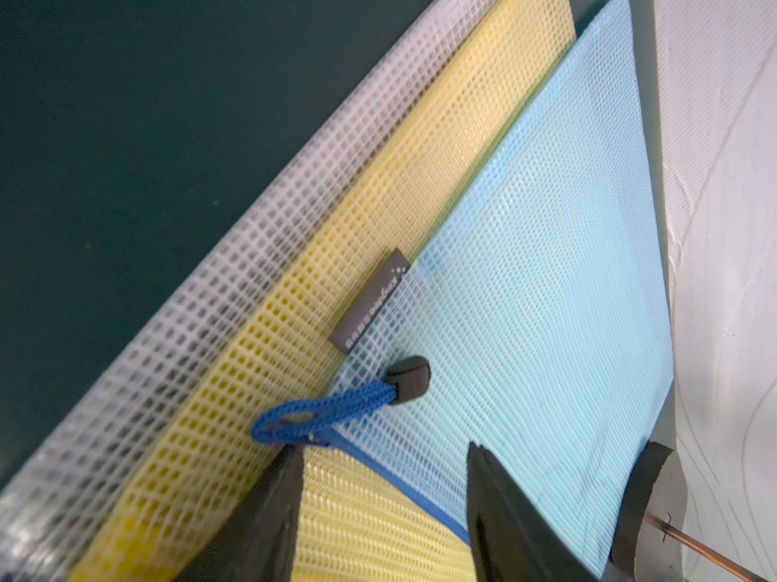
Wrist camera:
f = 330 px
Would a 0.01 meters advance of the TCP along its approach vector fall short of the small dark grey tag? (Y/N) Y
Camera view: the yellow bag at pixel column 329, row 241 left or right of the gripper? Left
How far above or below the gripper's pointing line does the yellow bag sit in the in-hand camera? Up 0.058 meters
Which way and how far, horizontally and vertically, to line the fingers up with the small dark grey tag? Left 0.005 meters and up 0.040 meters
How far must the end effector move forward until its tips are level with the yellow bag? 0.023 meters
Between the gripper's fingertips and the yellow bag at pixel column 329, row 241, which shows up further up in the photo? The yellow bag at pixel column 329, row 241
